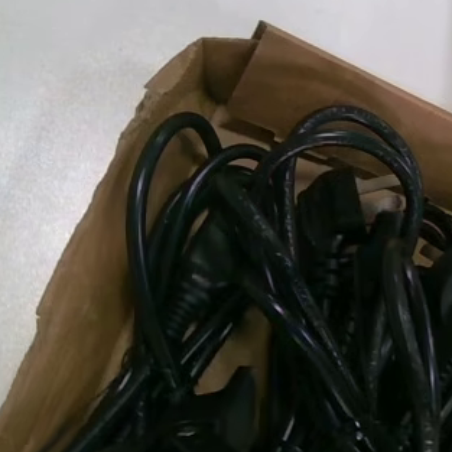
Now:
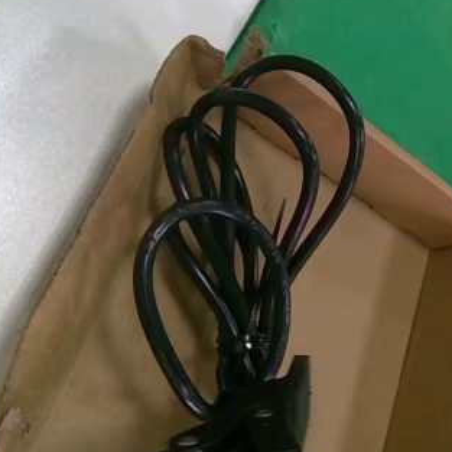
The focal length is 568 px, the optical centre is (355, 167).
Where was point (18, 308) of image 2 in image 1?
out of view
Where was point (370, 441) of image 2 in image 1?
out of view
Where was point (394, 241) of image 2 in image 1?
out of view
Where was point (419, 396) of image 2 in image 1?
out of view
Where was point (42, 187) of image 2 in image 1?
out of view
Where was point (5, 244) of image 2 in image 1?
out of view
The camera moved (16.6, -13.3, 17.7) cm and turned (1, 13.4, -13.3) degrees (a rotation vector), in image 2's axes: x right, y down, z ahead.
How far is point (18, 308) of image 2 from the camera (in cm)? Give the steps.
Same point in image 1: out of view, so can't triangulate
Estimated depth ≈ 21.9 cm
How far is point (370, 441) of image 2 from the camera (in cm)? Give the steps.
Same point in image 1: out of view, so can't triangulate
Estimated depth ≈ 30.9 cm
